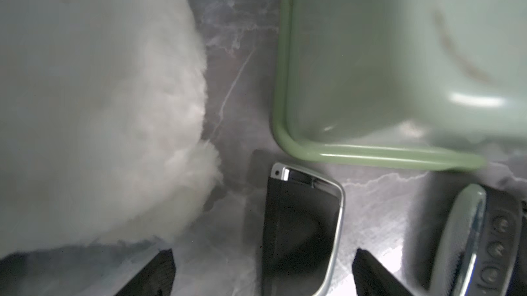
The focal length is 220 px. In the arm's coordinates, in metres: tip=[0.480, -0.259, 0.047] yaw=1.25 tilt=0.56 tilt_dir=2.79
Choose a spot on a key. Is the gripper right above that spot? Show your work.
Key: pixel (299, 245)
Going straight down, the gripper lands at: (267, 247)
Gap right in the image ≈ 0.015 m
Gap up in the image ≈ 0.002 m
Image right, in the arm's axes = (cos(yaw), sin(yaw)) = (cos(1.25), sin(1.25)) = (0.315, 0.949)
Image up, in the arm's axes = (-sin(yaw), cos(yaw)) = (-0.949, 0.315)
Move = gap right × image right + gap up × image up = 0.015 × (0.315, 0.949) + 0.002 × (-0.949, 0.315) = (0.003, 0.015) m
Target = tip + move = (0.480, -0.259) + (0.003, 0.015) = (0.483, -0.244) m
Length of the move = √(0.003² + 0.015²) = 0.015 m
Lined up (within 0.02 m)? 0.015 < 0.02, so yes
